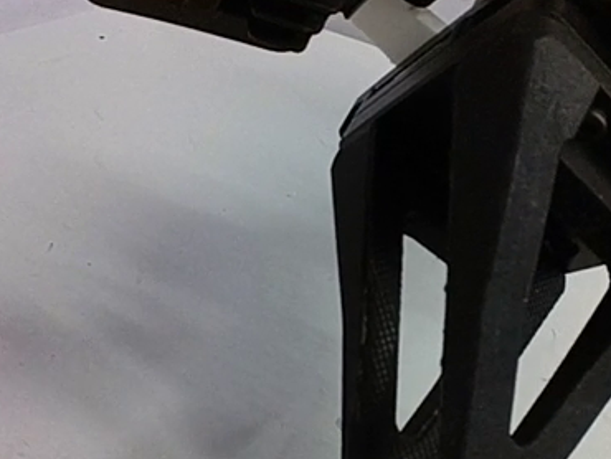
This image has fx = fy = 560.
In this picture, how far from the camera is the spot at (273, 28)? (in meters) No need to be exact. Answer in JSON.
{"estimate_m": 0.11}
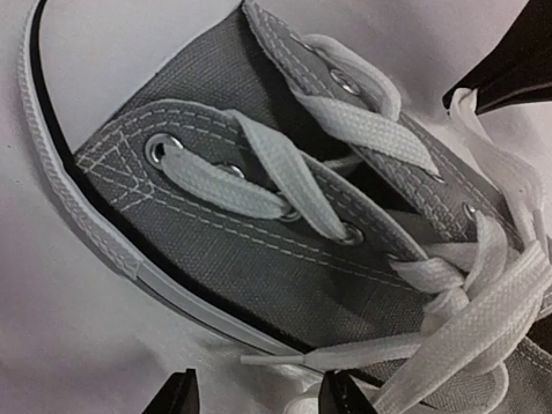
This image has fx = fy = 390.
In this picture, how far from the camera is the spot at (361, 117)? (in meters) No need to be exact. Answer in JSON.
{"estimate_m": 0.09}
